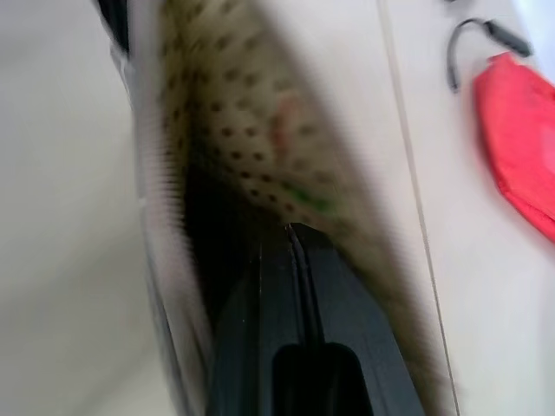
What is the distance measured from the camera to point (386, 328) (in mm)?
62

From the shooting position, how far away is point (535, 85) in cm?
45.6

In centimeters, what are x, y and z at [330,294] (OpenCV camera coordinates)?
(1.1, 1.7, 6.5)

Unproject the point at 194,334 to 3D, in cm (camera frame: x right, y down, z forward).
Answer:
(-1.5, 2.5, 6.6)

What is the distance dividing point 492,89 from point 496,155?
0.098m

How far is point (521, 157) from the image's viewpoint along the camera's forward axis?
0.394 metres

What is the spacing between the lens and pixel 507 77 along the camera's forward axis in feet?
1.421

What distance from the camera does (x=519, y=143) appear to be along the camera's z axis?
401 millimetres

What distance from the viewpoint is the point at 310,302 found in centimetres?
6.4

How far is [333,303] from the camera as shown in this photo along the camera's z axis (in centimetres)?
6.4

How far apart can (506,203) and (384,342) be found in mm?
426

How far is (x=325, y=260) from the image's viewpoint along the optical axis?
0.072 meters

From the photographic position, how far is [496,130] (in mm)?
389

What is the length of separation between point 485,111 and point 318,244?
0.413 m

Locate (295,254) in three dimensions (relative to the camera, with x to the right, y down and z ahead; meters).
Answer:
(0.005, 0.010, 0.074)
